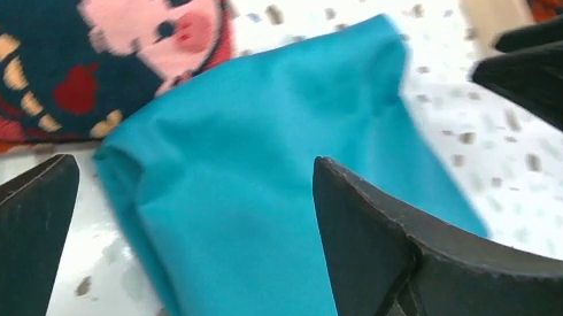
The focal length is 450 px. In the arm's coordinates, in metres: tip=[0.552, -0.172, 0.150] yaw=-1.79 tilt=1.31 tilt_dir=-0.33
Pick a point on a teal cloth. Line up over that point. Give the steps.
Teal cloth: at (207, 170)
Spot straight below the gripper: (115, 226)
Gap right in the picture: about 0.044 m
Gap up in the picture: about 0.029 m
Picture right, in the arm's axes = (cos(yaw), sin(yaw)) = (cos(-1.79), sin(-1.79)) = (-0.217, -0.976)
Picture up, in the arm's axes = (-sin(yaw), cos(yaw)) = (0.976, -0.217)
Move = gap right * picture right + gap up * picture up = 0.044 * (-0.217, -0.976) + 0.029 * (0.976, -0.217) = (0.019, -0.049) m
New position = tip + move = (0.552, -0.172) + (0.019, -0.049) = (0.571, -0.221) m
Distance to move = sqrt(0.019^2 + (-0.049)^2) = 0.053 m
Lined up before the move (within 0.02 m)? 0.053 >= 0.02, so no
